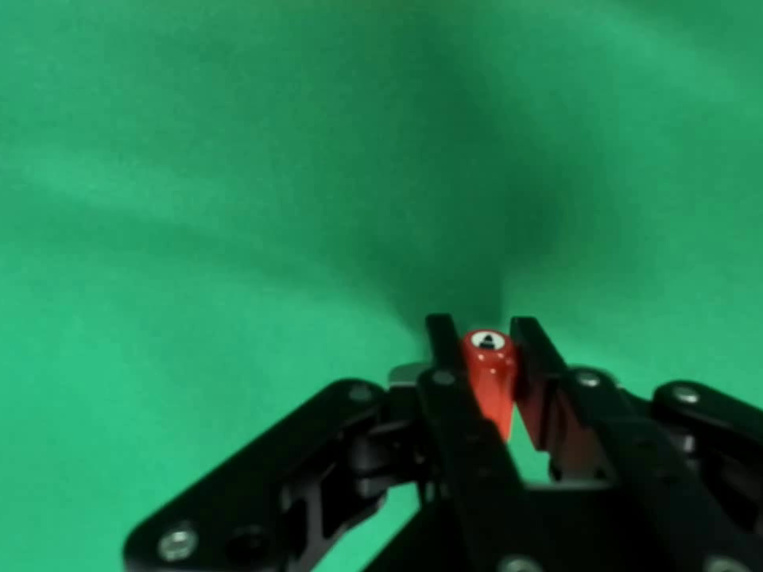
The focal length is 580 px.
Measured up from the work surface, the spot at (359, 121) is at zero inches.
